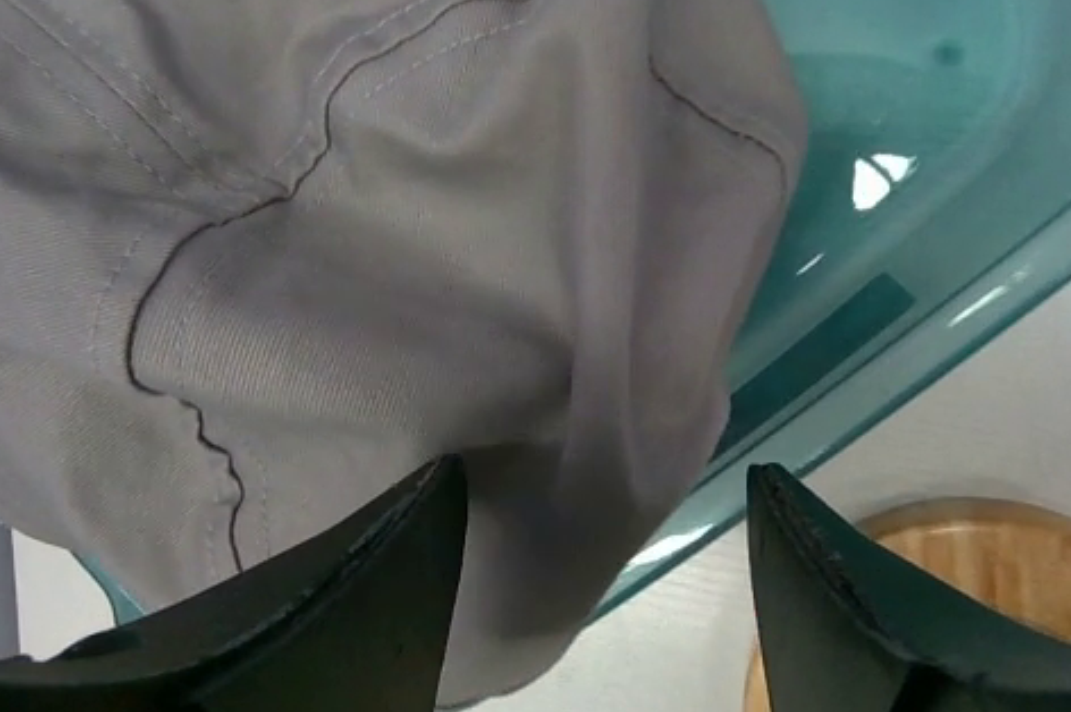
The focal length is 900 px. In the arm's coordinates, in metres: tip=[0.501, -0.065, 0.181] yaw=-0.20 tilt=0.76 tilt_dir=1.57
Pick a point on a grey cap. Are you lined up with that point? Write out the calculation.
Grey cap: pixel (359, 148)
Where the gripper would land if lowered straight down: (609, 475)
Offset right in the image ≈ -0.048 m
Offset up in the image ≈ 0.056 m
Image right, in the arm's axes = (cos(yaw), sin(yaw)) = (cos(-0.20), sin(-0.20)) = (0.980, -0.199)
Image up, in the arm's axes = (-sin(yaw), cos(yaw)) = (0.199, 0.980)
Move = offset right · image right + offset up · image up = -0.048 · (0.980, -0.199) + 0.056 · (0.199, 0.980) = (-0.036, 0.064) m
Goal = tip + move = (0.501, -0.065) + (-0.036, 0.064) = (0.465, -0.001) m
Distance to move = √((-0.036)² + 0.064²) = 0.073 m
Lined up (within 0.02 m)? 0.073 ≥ 0.02, so no
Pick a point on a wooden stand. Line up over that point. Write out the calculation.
Wooden stand: pixel (1035, 565)
Where the gripper would land if lowered straight down: (609, 475)
Offset right in the image ≈ 0.101 m
Offset up in the image ≈ -0.059 m
Image right, in the arm's axes = (cos(yaw), sin(yaw)) = (cos(-0.20), sin(-0.20)) = (0.980, -0.199)
Image up, in the arm's axes = (-sin(yaw), cos(yaw)) = (0.199, 0.980)
Move = offset right · image right + offset up · image up = 0.101 · (0.980, -0.199) + (-0.059) · (0.199, 0.980) = (0.087, -0.078) m
Goal = tip + move = (0.501, -0.065) + (0.087, -0.078) = (0.588, -0.143) m
Distance to move = √(0.087² + (-0.078)²) = 0.117 m
Lined up before the move (within 0.02 m)? 0.117 ≥ 0.02, so no
